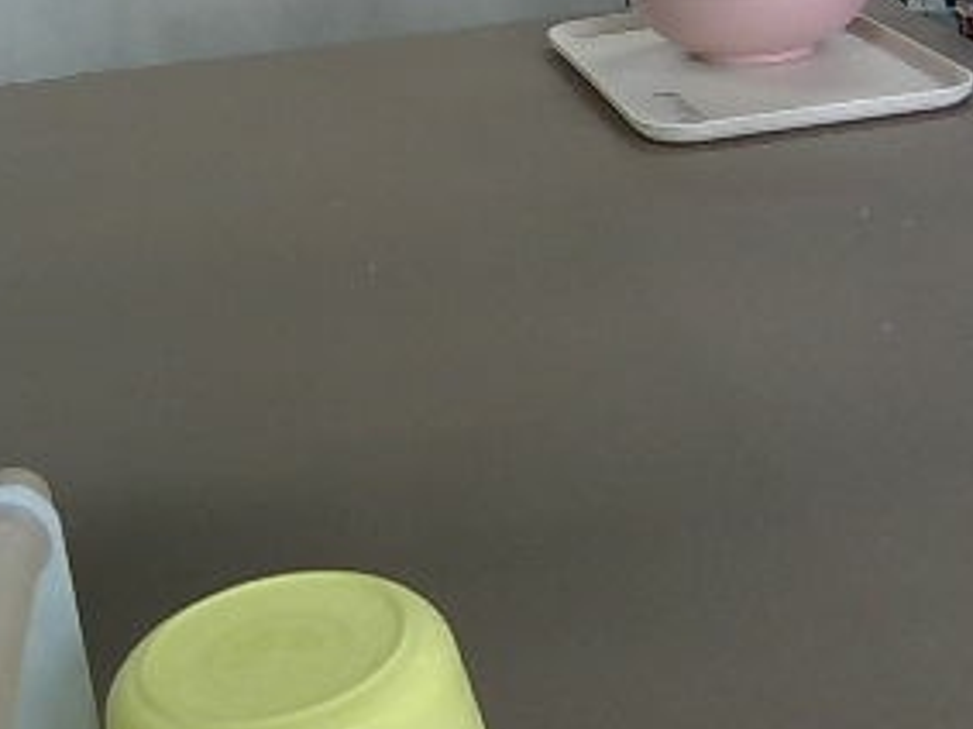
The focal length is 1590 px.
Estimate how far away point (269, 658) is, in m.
0.25
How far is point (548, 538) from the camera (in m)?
0.58
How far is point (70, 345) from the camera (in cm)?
79.1
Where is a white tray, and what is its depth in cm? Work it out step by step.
Position in the image: (868, 70)
Endpoints: (585, 78), (970, 83)
Size in the image = sqrt((970 - 585)**2 + (83 - 78)**2) = 385 px
Actual size ~ 24.9 cm
Depth = focal length * actual size / size in the image = 1590 * 24.9 / 385 = 102.8 cm
